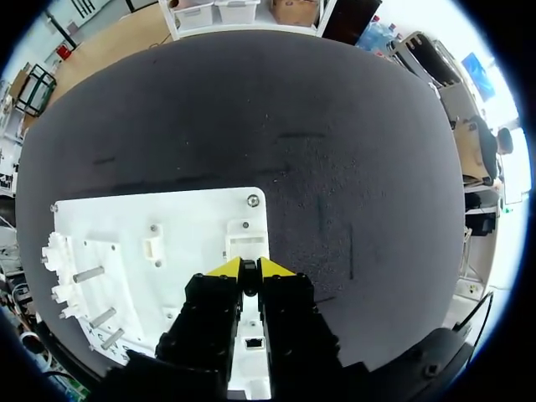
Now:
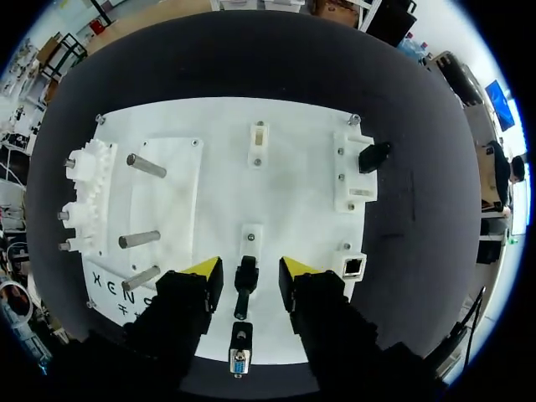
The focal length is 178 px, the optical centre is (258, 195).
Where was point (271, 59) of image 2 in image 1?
[169, 124]
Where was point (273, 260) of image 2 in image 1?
hidden
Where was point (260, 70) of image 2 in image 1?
[157, 147]
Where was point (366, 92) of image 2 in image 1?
[287, 137]
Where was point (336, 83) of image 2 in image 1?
[242, 138]
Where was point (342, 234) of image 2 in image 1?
[247, 315]
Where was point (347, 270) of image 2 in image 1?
[250, 347]
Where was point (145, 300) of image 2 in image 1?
[123, 347]
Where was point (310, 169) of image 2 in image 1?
[204, 266]
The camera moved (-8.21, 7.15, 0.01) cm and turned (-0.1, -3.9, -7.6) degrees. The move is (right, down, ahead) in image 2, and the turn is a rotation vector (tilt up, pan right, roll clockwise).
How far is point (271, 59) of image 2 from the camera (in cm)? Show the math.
Match in image 1: (169, 124)
Lens distortion: too large to triangulate
Depth ~ 15.3 cm
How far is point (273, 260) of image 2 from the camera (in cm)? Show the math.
Match in image 1: hidden, so can't triangulate
Depth ~ 12.7 cm
